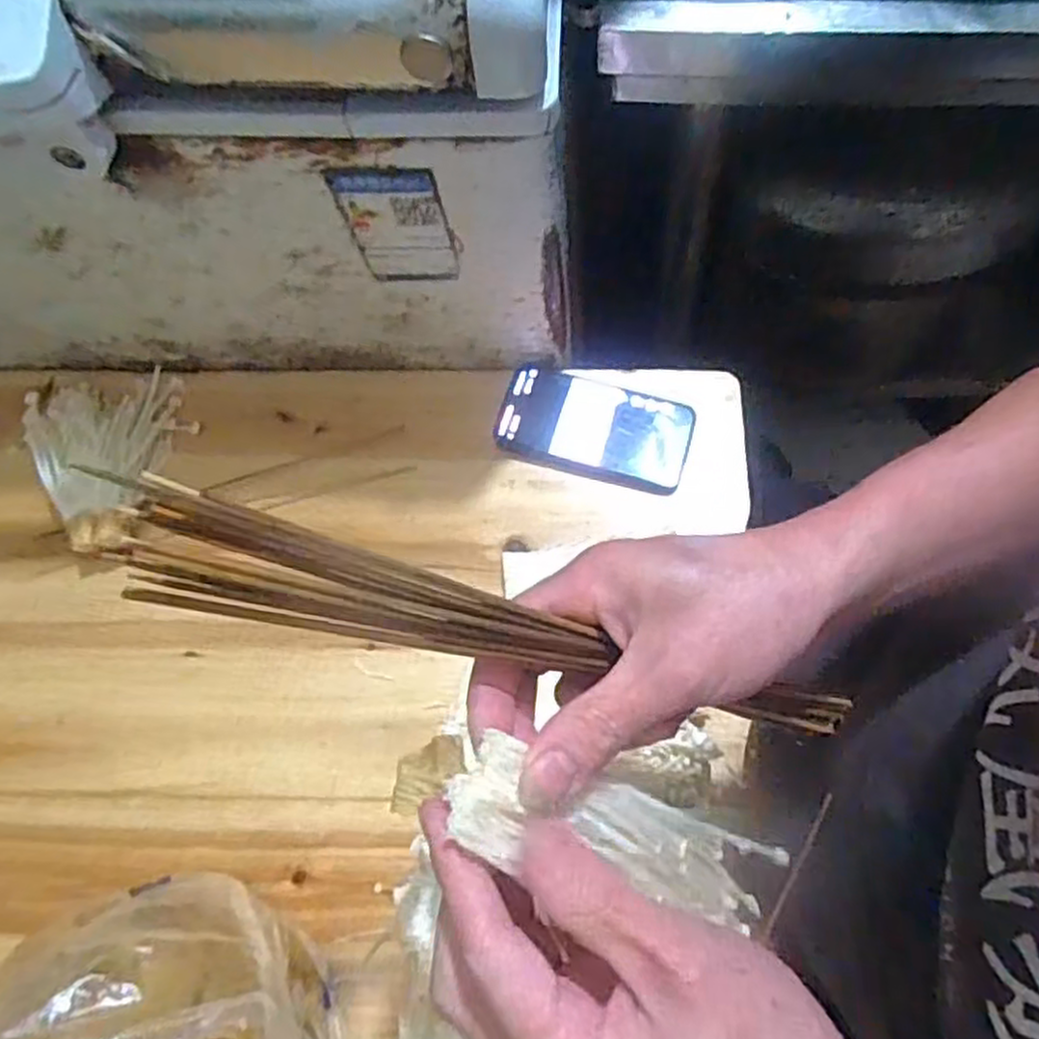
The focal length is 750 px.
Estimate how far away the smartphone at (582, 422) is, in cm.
62.5
